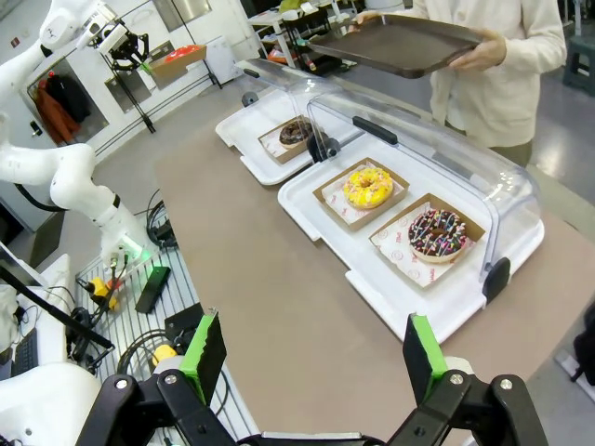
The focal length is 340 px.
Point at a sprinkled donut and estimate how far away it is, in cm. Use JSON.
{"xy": [437, 232], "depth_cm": 49.3}
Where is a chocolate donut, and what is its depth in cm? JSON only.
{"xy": [294, 134], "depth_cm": 83.9}
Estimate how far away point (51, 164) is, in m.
0.76
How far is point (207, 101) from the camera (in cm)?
359.7
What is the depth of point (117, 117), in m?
3.65
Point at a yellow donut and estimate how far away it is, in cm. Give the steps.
Pixel: (368, 188)
Edge pixels: (346, 197), (391, 179)
Span in pixels = sqrt((391 - 346)^2 + (197 - 179)^2) = 48 px
Actual span ≈ 9.1 cm
Distance = focal length * actual span / span in pixels = 340 * 9.1 / 48 = 64.5 cm
